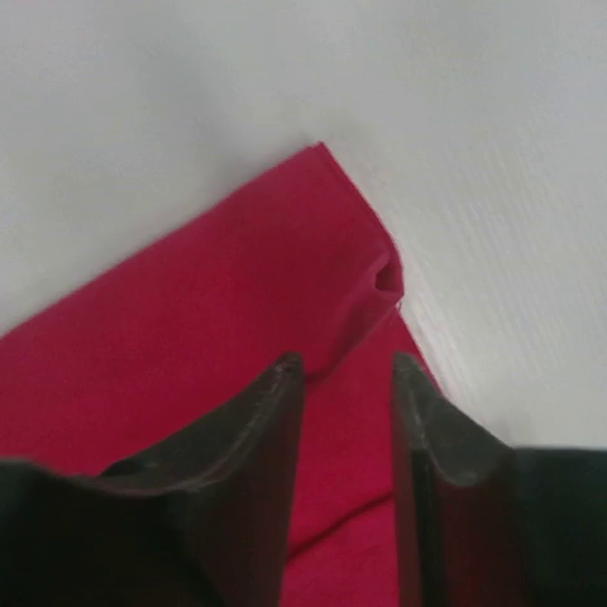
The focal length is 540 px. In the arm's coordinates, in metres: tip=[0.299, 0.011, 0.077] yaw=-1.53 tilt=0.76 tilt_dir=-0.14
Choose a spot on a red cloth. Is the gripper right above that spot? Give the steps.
Red cloth: at (267, 281)
Going straight down, the gripper lands at: (320, 327)
Offset right in the picture ≈ -0.019 m
Offset up in the picture ≈ 0.018 m
Picture right, in the arm's axes = (cos(yaw), sin(yaw)) = (cos(-1.53), sin(-1.53)) = (0.041, -0.999)
Picture up, in the arm's axes = (-sin(yaw), cos(yaw)) = (0.999, 0.041)
Move = offset right · picture right + offset up · picture up = -0.019 · (0.041, -0.999) + 0.018 · (0.999, 0.041) = (0.017, 0.020) m
Goal = tip + move = (0.299, 0.011) + (0.017, 0.020) = (0.316, 0.031) m
Length of the move = √(0.017² + 0.020²) = 0.026 m
Lined up (within 0.02 m)? 0.026 ≥ 0.02, so no
